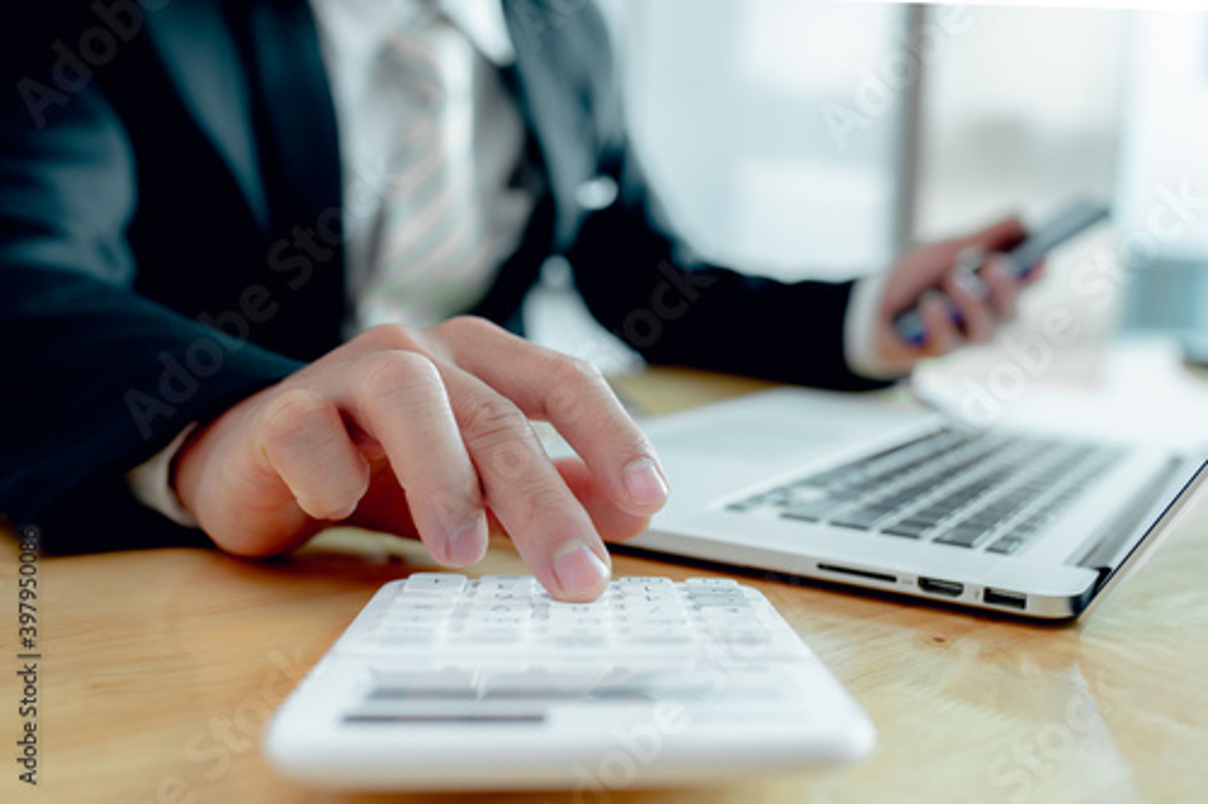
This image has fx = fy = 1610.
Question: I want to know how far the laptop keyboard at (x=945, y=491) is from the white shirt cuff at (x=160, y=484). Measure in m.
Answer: 0.397 m

